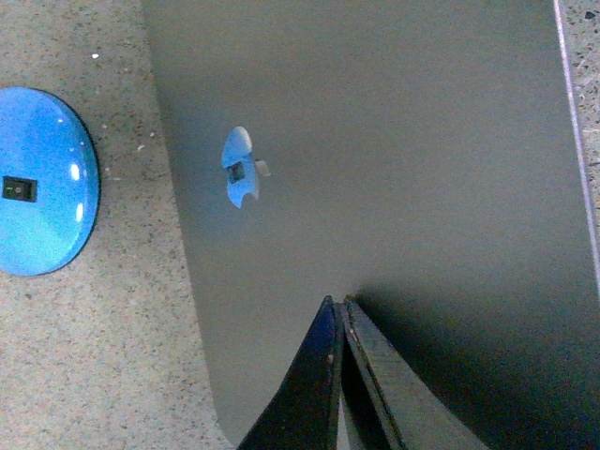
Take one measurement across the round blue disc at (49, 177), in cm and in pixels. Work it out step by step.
Real size ≈ 12.6 cm
Endpoints: (49, 94), (49, 272)
Size in pixels = 272 - 94 = 178 px
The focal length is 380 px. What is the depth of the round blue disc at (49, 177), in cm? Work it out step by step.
Distance = focal length × real size / size in pixels = 380 × 12.6 / 178 = 26.9 cm
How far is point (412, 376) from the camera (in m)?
0.067
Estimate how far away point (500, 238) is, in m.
0.069
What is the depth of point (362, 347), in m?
0.075
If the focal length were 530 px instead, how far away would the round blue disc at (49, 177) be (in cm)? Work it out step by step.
Distance = focal length × real size / size in pixels = 530 × 12.6 / 178 = 37.5 cm
